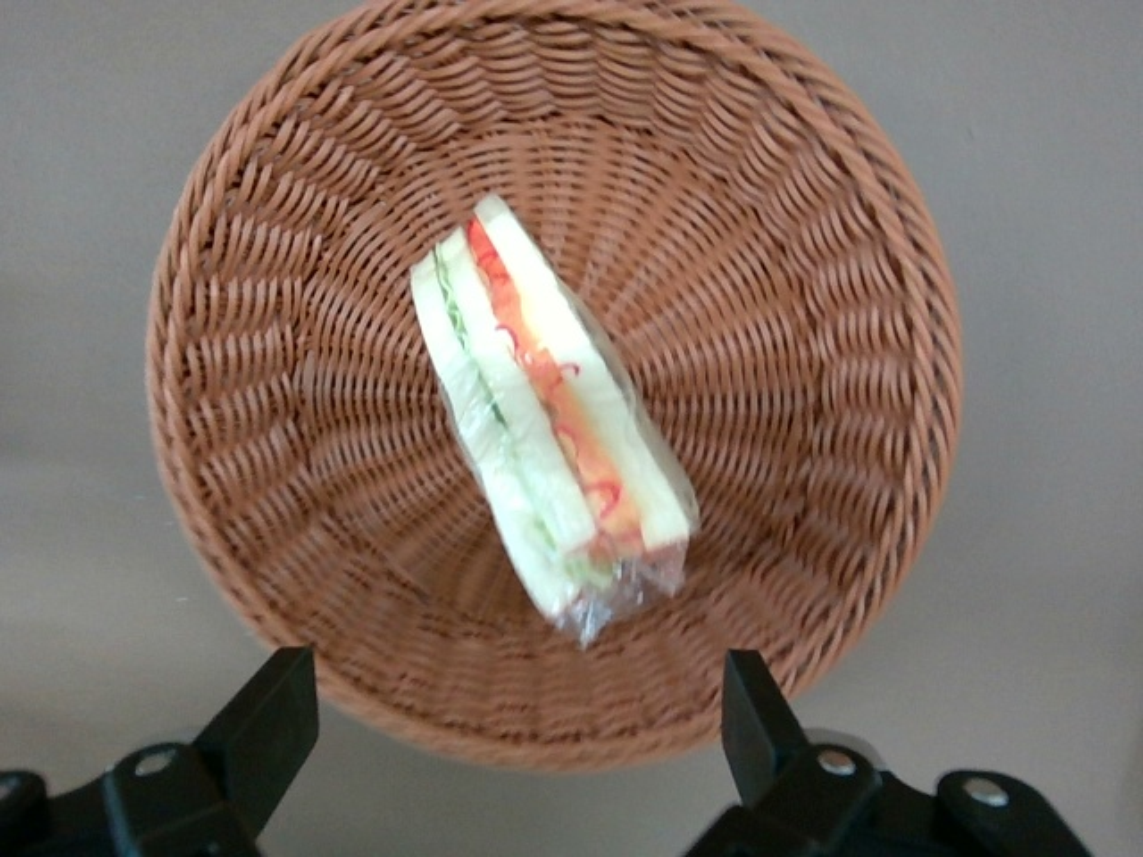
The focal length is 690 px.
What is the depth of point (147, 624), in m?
0.336
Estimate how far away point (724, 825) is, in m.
0.084
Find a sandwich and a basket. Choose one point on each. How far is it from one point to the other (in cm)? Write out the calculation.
Sandwich: pixel (545, 436), depth: about 20.2 cm
Basket: pixel (270, 357), depth: about 28.4 cm
Gap across the image: about 12.1 cm
Depth gap = 28.4 - 20.2 = 8.2 cm
Total distance = sqrt(gap across the image^2 + depth gap^2) = sqrt(12.1^2 + 8.2^2) = 14.6 cm
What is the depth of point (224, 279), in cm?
25.5
